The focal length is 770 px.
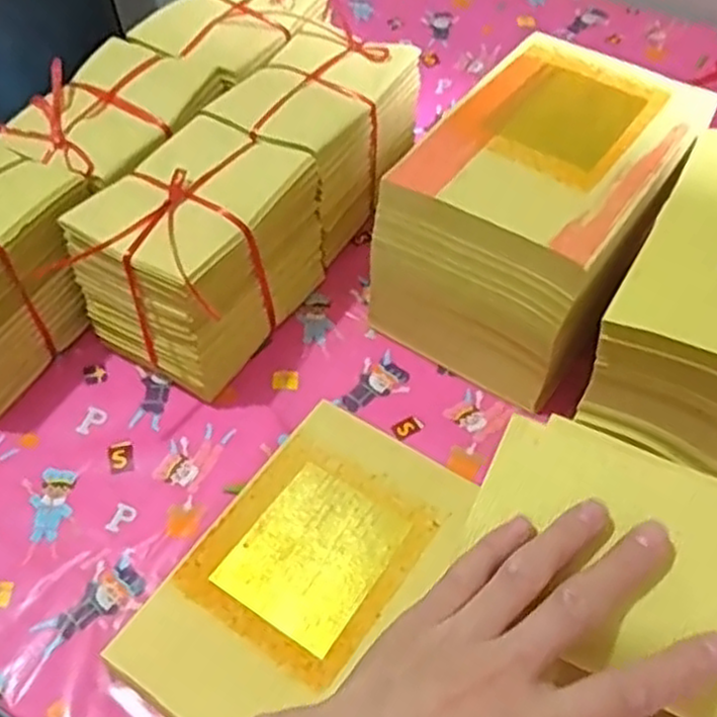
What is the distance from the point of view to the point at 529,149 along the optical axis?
1.805 ft

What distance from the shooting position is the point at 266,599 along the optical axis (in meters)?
0.478

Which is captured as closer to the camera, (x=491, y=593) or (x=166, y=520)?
(x=491, y=593)

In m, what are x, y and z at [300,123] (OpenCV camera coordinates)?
(-0.046, -0.186, 0.615)

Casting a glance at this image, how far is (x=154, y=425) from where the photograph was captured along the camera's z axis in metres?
0.594

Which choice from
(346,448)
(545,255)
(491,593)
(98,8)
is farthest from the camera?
(98,8)

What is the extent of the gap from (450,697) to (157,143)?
0.499 metres

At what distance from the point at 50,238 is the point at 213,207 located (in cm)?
12.5

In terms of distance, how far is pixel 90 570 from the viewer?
517mm

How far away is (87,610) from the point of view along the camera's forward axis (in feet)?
1.643

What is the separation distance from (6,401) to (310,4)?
0.460 metres

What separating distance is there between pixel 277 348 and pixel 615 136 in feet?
0.996

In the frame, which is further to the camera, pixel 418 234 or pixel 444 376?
pixel 444 376

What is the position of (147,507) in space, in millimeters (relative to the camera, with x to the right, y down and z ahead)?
(-153, 108, 550)

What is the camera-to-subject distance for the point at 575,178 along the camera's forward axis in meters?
0.534

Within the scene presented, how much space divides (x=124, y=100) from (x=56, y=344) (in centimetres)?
21.1

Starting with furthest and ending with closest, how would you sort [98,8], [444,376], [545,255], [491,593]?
[98,8] → [444,376] → [545,255] → [491,593]

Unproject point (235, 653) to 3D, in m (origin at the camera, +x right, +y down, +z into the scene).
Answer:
(-0.075, 0.180, 0.459)

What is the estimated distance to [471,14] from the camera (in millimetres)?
950

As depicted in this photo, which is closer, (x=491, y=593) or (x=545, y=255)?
(x=491, y=593)

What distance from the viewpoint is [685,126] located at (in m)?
0.569

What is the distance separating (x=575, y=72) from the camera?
606 mm

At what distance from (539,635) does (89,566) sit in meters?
0.348
